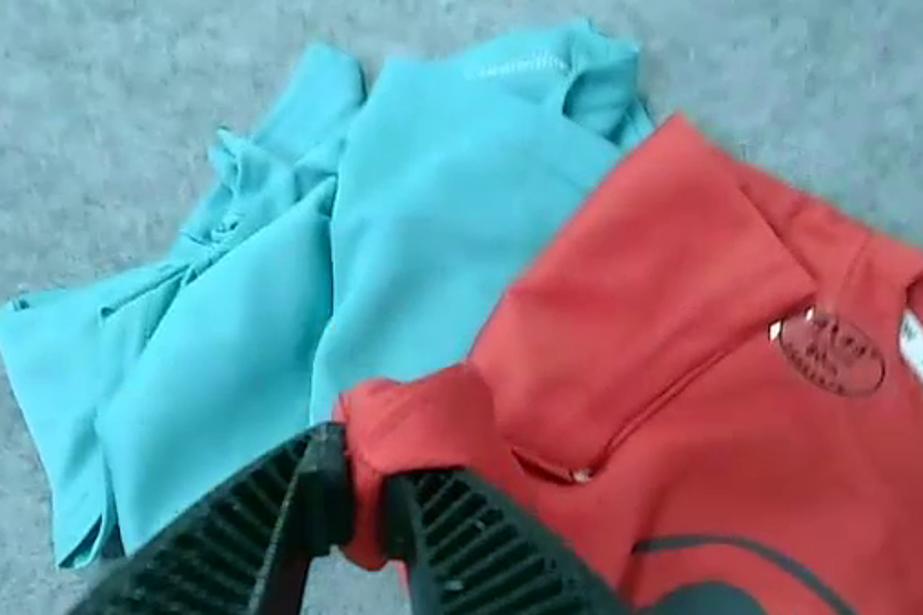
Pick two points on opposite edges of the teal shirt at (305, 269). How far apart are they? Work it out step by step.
Physical span: about 24.5 cm
Endpoints: (52, 484), (591, 28)
Apparent span = sqrt((591 - 52)^2 + (484 - 28)^2) = 706 px
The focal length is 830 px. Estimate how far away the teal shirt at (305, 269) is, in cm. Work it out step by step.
Depth = focal length * physical span / apparent span = 830 * 24.5 / 706 = 28.8 cm
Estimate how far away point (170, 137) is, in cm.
33.5
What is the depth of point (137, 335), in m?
0.277
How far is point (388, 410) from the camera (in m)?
0.127
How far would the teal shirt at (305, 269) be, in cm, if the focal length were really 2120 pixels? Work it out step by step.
Depth = focal length * physical span / apparent span = 2120 * 24.5 / 706 = 73.6 cm
